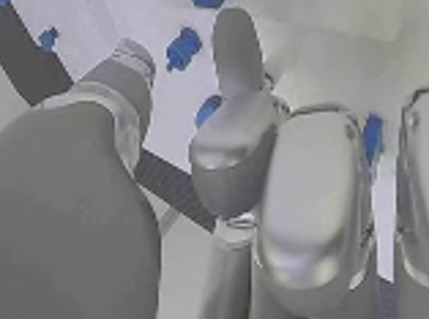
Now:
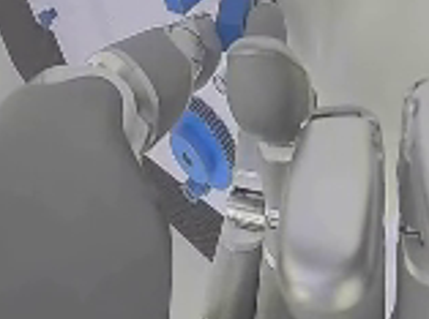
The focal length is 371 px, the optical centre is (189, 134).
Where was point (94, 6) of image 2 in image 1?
[99, 18]
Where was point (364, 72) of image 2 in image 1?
out of view
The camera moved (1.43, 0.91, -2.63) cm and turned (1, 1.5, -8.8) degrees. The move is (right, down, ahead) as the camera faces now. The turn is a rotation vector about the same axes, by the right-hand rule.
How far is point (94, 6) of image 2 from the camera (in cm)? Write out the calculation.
Same point in image 1: (99, 18)
Lens distortion: too large to triangulate
Estimated depth ≈ 25.9 cm
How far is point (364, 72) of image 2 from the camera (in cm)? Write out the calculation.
Same point in image 1: out of view, so can't triangulate
Estimated depth ≈ 12.7 cm
